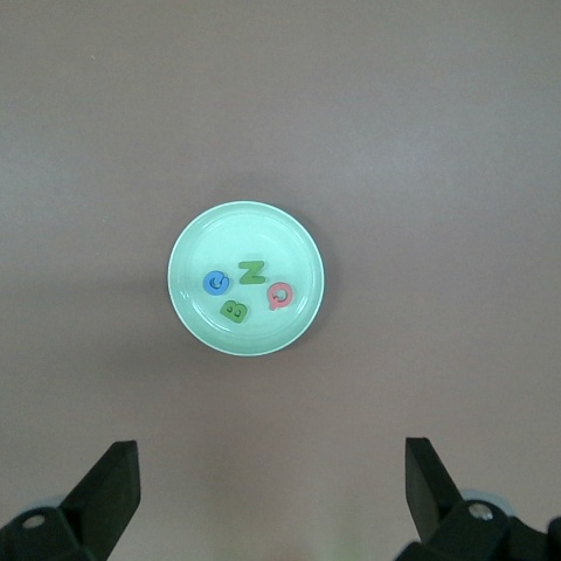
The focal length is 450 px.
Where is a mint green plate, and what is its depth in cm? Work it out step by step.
Position in the image: (246, 263)
Edges: (168, 278), (323, 278)
Span in the image = 323 − 168 = 155 px
True span ≈ 19.7 cm
Distance = focal length × true span / span in the image = 450 × 19.7 / 155 = 57.2 cm
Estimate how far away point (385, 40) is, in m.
0.545
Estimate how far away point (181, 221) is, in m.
0.587
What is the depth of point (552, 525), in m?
0.097
